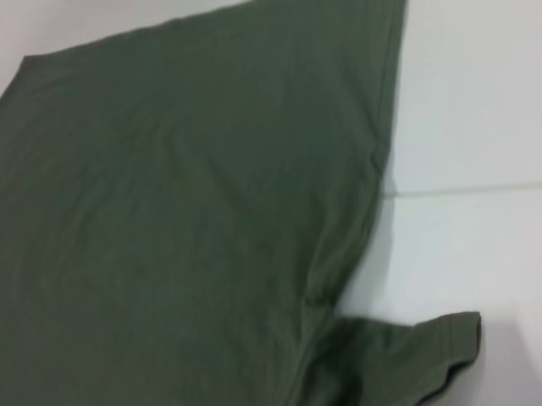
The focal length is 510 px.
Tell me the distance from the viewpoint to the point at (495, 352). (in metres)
Close to 0.26 metres.
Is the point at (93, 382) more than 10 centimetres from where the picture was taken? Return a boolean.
True
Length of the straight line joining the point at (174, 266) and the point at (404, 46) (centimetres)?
Straight line: 27 centimetres.
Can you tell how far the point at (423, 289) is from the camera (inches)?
Around 12 inches.
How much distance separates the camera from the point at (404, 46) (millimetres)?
About 452 millimetres.
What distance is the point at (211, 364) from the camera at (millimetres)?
About 312 millimetres from the camera.
